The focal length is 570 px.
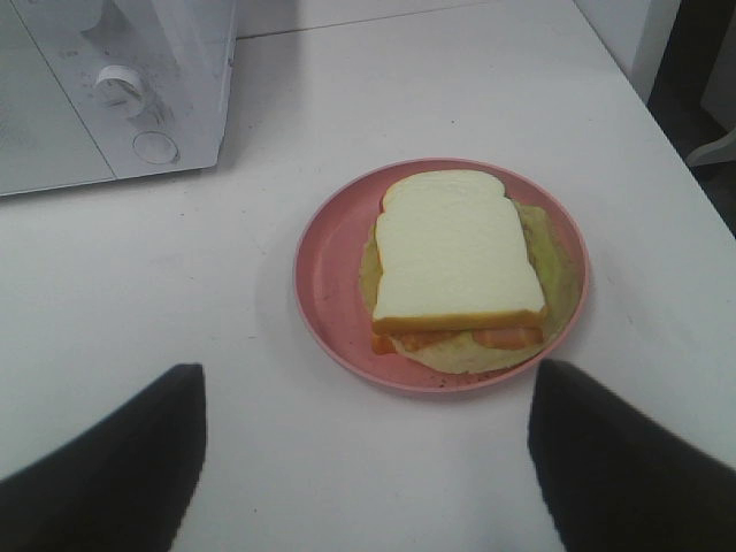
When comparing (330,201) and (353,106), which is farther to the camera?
(353,106)

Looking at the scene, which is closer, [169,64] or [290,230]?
[169,64]

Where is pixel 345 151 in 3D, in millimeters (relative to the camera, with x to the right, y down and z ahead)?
(-21, -98, 548)

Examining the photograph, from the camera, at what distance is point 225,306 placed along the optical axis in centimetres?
44.4

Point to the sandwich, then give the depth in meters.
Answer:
(454,247), 0.393 meters

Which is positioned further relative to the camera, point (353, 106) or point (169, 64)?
point (353, 106)

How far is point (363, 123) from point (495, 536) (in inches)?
15.30

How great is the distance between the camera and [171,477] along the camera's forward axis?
0.329 ft

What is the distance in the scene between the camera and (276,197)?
0.516m

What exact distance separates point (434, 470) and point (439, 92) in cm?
38.8

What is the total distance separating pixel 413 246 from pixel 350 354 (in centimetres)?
8.7

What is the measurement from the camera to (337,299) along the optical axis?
1.414 ft

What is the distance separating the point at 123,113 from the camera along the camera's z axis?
1.492 feet

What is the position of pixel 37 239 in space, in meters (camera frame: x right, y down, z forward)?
(-0.292, -0.012, 0.512)

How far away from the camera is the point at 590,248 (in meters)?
0.446

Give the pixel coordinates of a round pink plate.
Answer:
[324,270]

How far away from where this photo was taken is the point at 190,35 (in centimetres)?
49.0

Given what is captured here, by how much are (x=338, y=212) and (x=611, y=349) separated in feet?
0.740

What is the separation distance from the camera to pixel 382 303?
369 millimetres
